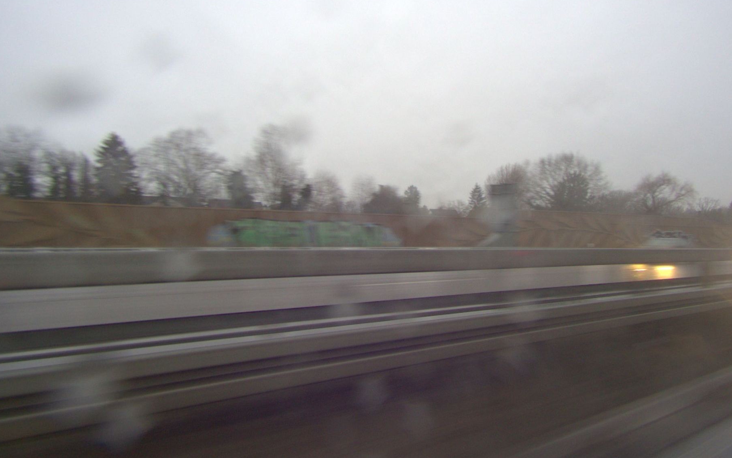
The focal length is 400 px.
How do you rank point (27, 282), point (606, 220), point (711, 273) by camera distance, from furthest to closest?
1. point (606, 220)
2. point (711, 273)
3. point (27, 282)

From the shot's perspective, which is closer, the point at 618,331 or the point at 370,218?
the point at 618,331

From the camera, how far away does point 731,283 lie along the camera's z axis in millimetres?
6082

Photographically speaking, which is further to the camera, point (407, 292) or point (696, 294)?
point (696, 294)

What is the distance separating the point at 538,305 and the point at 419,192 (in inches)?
2650

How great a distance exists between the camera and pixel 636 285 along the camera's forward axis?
5449 mm

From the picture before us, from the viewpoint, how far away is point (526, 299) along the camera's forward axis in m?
4.34

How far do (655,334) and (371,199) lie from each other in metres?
67.4

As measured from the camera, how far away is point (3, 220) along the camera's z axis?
2335 centimetres

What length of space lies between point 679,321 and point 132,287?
7.71m

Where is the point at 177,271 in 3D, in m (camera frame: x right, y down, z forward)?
(-1.07, 0.23, 2.27)

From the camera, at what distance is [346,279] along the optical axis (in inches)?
117

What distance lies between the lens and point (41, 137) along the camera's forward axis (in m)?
55.5

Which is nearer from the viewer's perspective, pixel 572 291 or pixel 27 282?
pixel 27 282

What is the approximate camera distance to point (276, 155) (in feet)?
197

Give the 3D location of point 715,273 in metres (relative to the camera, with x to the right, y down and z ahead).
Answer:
(6.26, 0.77, 7.09)

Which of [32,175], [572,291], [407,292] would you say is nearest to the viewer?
[407,292]

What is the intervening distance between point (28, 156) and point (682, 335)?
72.6 m

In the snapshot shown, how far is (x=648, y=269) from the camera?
5.35m

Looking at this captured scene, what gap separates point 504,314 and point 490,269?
406 mm

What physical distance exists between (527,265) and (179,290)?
10.1 ft

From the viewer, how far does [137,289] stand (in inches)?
86.9

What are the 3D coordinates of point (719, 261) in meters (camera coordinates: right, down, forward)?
(5.82, 0.52, 6.51)
